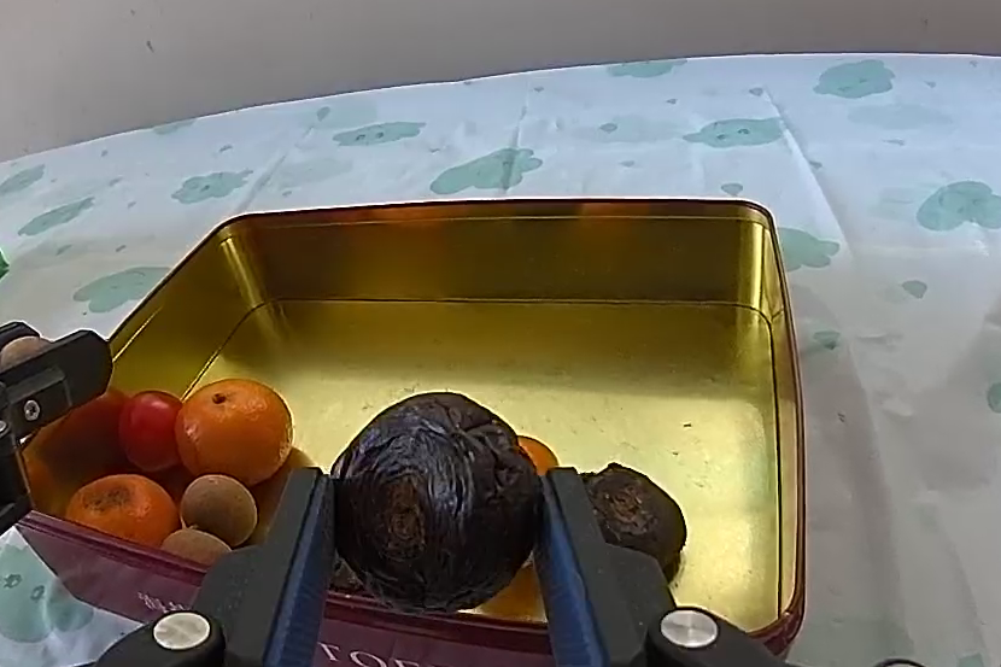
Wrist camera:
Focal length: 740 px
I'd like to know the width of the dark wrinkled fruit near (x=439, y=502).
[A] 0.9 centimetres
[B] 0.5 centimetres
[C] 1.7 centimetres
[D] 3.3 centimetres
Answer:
D
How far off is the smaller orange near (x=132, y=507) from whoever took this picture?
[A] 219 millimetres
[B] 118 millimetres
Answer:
A
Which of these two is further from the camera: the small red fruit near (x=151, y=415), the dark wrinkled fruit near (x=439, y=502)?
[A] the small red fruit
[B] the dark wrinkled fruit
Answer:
A
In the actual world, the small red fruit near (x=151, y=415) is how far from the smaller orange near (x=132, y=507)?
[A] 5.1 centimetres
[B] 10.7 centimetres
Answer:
A
